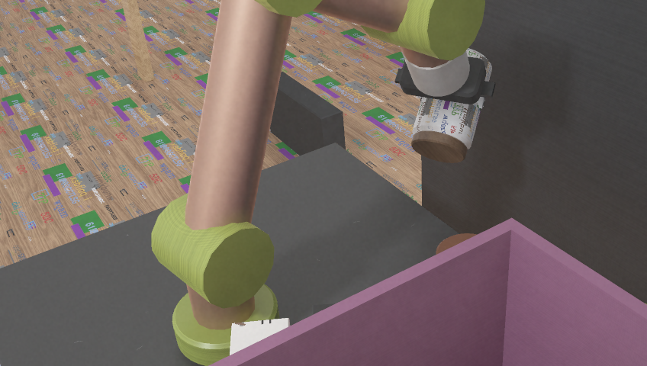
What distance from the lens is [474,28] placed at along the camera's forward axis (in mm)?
791

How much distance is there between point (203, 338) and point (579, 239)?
1.827ft

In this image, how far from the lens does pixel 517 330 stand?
2.201 ft

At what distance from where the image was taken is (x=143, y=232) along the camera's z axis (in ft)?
3.44

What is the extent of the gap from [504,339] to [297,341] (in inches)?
9.43

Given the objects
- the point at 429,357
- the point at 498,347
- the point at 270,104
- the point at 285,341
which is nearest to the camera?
the point at 285,341

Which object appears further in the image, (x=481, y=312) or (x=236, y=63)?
(x=236, y=63)

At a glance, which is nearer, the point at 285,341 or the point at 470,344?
the point at 285,341

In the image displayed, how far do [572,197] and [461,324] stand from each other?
18.45 inches

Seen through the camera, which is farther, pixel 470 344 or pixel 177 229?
pixel 177 229

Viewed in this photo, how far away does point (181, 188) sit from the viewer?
2457mm

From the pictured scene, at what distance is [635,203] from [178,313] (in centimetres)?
57.8

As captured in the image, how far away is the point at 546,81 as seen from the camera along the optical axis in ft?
3.31

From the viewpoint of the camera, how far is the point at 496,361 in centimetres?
70.4

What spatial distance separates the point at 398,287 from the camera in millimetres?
580

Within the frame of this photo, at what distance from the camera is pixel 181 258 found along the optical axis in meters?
0.77

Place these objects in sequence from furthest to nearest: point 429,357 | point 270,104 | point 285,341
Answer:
1. point 270,104
2. point 429,357
3. point 285,341

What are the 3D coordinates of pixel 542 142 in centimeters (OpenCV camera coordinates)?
(30.8, -5.7, 105.8)

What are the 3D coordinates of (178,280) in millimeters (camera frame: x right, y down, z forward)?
(-184, 123, 955)

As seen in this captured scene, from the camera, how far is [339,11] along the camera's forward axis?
0.74 meters

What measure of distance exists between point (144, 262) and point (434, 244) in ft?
1.25

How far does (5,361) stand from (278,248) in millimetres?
351

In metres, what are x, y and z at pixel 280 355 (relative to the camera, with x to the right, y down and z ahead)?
(-0.031, 0.124, 0.542)
